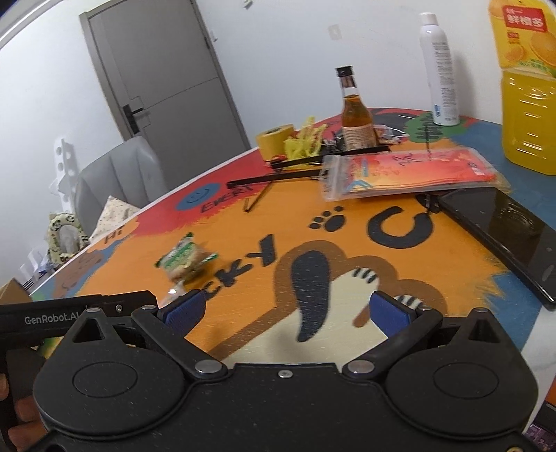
pixel (304,107) z-depth (millimetres) = 1080
pixel (185,45) z-depth (millimetres) = 1478
pixel (106,212) z-depth (millimetres) = 917
pixel (379,46) z-depth (millimetres) = 555
pixel (296,107) z-depth (millimetres) = 1126
pixel (266,203) z-depth (millimetres) = 361
pixel (299,66) observed depth (millimetres) = 926
line length pixel (185,45) to pixel (296,107) (millimetres) = 1184
